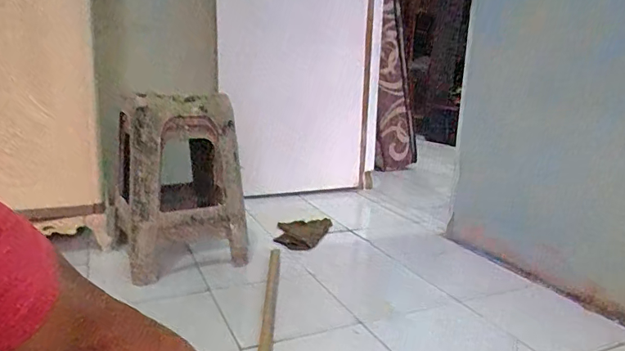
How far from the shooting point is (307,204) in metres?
2.20

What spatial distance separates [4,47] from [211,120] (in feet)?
2.17

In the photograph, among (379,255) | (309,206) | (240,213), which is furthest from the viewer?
(309,206)

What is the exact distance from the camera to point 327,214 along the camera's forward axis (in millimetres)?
2125

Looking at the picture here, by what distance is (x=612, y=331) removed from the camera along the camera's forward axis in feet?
3.75

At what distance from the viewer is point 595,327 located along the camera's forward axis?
1.17 meters

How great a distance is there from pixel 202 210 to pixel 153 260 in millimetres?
214

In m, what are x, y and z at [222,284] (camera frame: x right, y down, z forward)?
(-0.268, 0.323, 1.387)

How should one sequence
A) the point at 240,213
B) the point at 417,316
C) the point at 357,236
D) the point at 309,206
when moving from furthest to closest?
1. the point at 309,206
2. the point at 357,236
3. the point at 240,213
4. the point at 417,316

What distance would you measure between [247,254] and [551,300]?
35.15 inches

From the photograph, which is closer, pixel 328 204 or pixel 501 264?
pixel 501 264

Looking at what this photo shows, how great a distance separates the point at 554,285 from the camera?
1.39 m

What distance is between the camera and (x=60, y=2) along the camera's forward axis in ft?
4.72

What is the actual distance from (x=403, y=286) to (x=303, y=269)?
32.9 centimetres

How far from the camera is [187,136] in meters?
1.44

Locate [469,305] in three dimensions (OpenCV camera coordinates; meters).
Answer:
(0.444, 0.367, 1.314)

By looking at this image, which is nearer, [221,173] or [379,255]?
[221,173]

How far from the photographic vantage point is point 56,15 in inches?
56.96

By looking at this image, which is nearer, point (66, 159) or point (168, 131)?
point (168, 131)

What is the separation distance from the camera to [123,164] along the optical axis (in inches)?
59.96

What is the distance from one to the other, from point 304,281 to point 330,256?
9.79 inches

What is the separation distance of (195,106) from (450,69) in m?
1.65

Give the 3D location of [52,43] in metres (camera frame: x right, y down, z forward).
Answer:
(-0.790, -0.401, 1.431)
